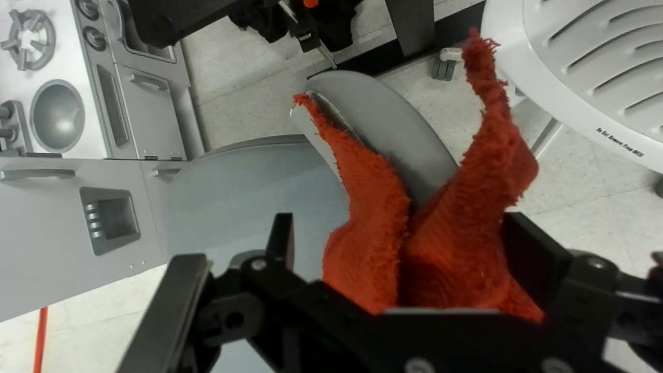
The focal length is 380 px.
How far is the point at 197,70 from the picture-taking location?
1.22 meters

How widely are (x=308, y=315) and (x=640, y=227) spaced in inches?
42.47

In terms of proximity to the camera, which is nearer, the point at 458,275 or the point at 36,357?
the point at 458,275

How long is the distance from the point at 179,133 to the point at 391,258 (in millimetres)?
1021

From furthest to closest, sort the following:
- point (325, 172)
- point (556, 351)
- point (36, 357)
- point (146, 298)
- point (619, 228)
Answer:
point (36, 357), point (146, 298), point (619, 228), point (325, 172), point (556, 351)

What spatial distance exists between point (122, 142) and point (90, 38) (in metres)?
0.24

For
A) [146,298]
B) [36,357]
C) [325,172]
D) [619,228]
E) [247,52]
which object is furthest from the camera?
[36,357]

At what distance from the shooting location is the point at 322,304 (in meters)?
0.09

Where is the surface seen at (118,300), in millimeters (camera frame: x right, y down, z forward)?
(-722, 388, 1295)

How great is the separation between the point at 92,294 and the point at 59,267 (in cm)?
83.8

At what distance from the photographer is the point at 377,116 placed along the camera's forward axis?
0.662ft

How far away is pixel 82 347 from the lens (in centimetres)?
134.9

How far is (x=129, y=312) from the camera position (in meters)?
1.28

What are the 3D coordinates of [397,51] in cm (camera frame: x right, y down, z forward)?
(17.9, -36.1, 101.4)

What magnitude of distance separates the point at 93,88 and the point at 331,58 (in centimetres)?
58.5

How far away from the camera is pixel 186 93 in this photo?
117.0cm

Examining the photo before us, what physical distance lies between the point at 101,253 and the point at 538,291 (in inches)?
30.03

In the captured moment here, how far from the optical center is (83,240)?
26.66 inches

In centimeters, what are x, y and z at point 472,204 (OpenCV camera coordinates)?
(5.7, 0.7, 15.3)

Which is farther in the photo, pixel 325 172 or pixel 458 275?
pixel 325 172

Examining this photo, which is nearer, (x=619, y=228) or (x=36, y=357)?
(x=619, y=228)

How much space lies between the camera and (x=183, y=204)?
0.74m

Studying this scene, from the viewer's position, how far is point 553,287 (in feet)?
0.41
